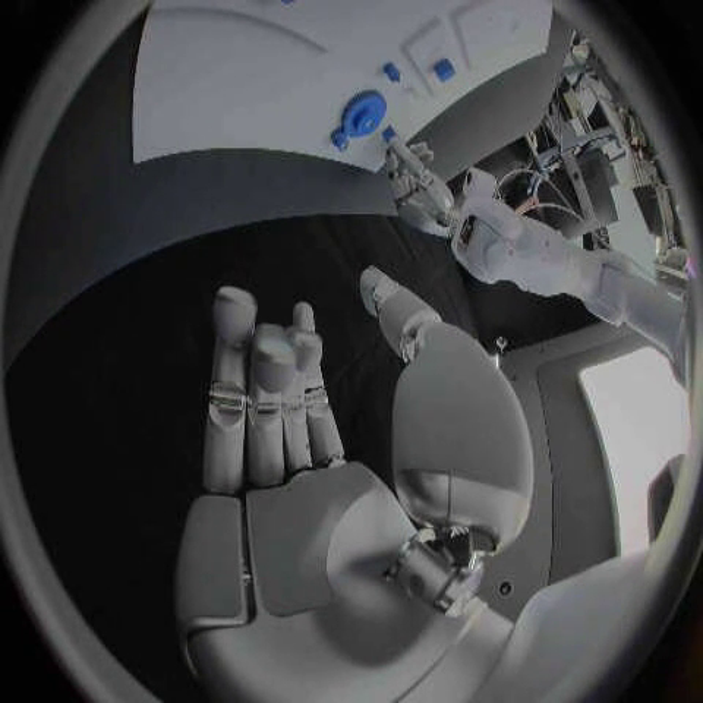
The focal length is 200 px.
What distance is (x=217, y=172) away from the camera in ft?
0.516

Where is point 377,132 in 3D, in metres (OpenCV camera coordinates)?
(0.047, -0.268, 0.230)

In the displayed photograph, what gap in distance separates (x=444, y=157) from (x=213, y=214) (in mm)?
557

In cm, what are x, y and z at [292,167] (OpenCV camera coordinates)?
(-7.7, -20.9, 22.9)

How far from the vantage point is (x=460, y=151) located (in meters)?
0.387

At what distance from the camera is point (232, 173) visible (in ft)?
0.572

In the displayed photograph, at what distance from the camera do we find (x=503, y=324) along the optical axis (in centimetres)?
274.7

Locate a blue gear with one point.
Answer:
[361,113]

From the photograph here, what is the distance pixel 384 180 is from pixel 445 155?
0.197 metres

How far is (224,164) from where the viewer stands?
6.14 inches

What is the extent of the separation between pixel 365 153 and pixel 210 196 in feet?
0.816

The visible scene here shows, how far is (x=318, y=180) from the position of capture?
11.55 inches

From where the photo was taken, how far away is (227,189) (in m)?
0.191

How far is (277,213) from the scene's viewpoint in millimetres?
313

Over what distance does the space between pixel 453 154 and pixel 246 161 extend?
53.4cm
